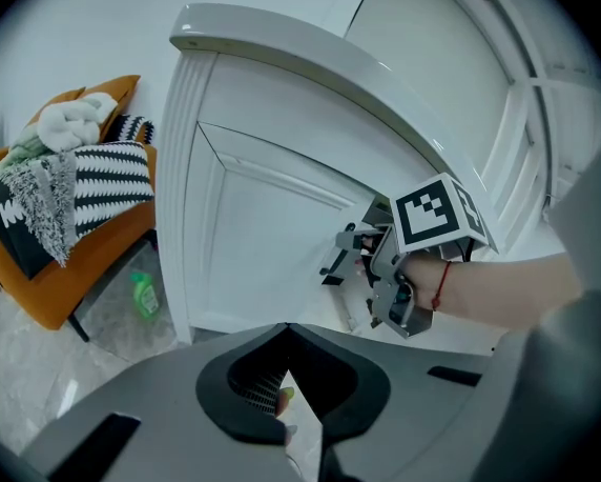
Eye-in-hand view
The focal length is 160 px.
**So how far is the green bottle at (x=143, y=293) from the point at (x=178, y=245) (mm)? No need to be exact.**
366

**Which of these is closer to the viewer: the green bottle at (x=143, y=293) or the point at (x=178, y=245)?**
point at (x=178, y=245)

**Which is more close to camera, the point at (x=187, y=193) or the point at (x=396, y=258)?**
point at (x=396, y=258)

